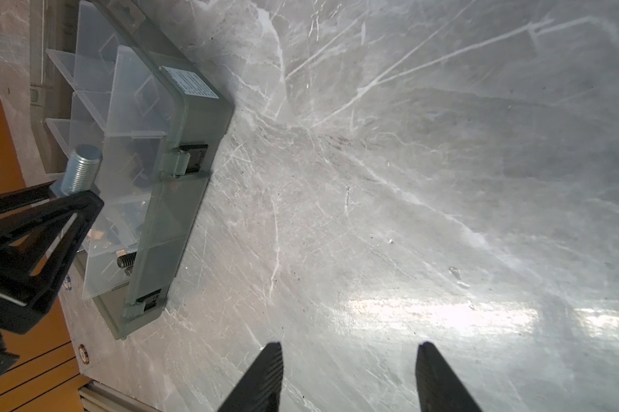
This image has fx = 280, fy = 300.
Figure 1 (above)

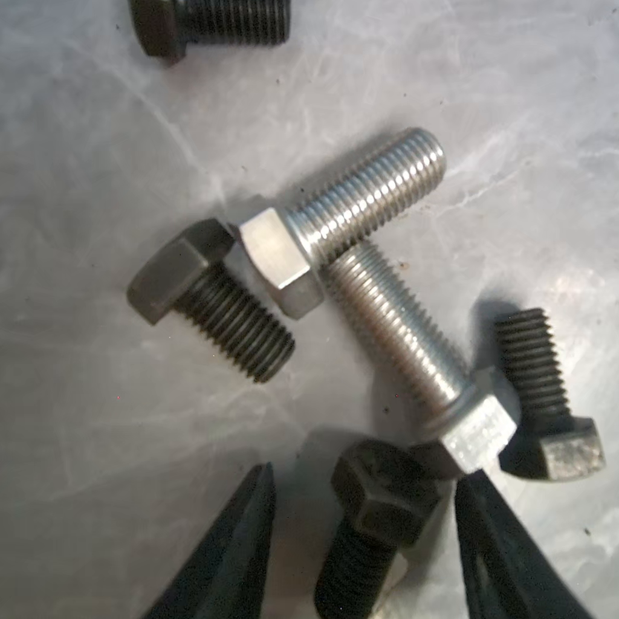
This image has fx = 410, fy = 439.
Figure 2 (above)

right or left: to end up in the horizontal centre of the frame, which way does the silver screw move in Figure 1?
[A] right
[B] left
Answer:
A
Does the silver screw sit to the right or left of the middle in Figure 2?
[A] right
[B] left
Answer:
A
